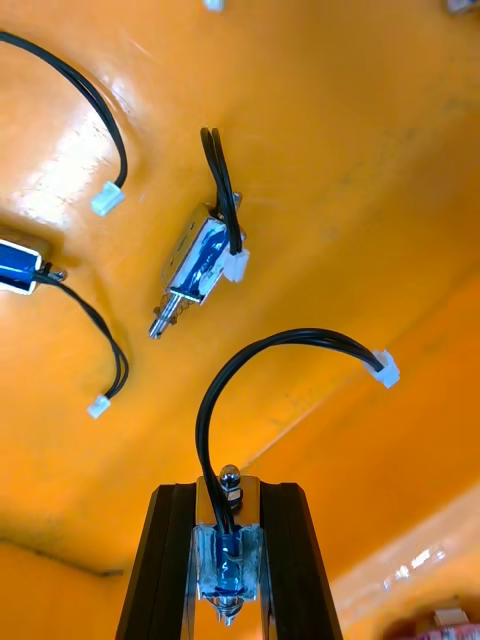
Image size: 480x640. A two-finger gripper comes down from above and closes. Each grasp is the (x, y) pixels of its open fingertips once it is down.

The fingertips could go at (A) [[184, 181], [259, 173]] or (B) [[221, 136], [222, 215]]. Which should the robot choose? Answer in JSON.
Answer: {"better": "A", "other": "finger_hits_object"}

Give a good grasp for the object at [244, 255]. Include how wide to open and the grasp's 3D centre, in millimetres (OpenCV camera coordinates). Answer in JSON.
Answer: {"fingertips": [[178, 198], [268, 185]], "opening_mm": 28, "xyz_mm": [-2, -37, 122]}

